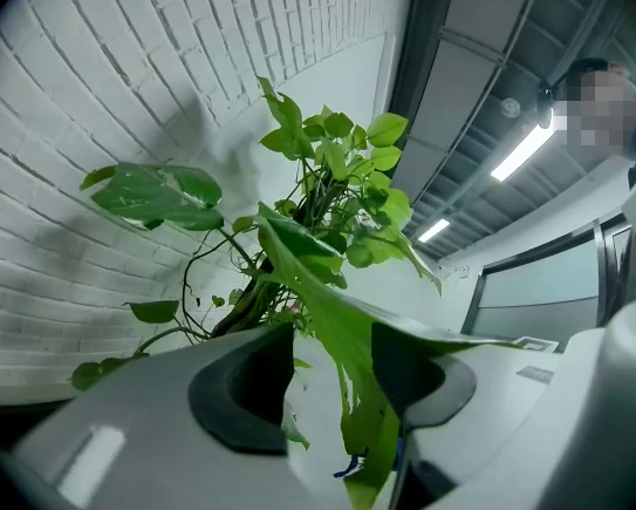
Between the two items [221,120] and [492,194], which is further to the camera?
[492,194]

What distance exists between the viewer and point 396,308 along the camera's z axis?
377.6cm

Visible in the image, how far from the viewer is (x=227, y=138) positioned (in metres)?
0.460

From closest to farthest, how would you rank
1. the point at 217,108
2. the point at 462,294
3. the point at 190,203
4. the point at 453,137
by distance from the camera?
the point at 190,203 → the point at 217,108 → the point at 453,137 → the point at 462,294

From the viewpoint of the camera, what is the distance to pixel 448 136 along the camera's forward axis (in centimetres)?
140.4

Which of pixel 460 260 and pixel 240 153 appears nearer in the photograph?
pixel 240 153

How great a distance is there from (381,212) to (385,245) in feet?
0.456

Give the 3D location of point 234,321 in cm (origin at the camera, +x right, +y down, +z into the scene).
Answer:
(-21.1, 17.1, 42.1)

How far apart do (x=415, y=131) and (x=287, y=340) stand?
2411 mm

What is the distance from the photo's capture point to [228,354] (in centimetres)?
6.1

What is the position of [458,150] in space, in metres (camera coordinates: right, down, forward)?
(1.872, -1.378, 1.715)

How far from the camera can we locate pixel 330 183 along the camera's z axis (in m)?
0.531

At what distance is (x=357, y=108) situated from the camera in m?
1.061

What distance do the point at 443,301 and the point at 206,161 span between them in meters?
4.299

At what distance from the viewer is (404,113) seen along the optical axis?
1.732 m

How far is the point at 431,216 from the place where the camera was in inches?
125.81

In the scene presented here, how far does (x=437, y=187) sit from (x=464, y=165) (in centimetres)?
64.9

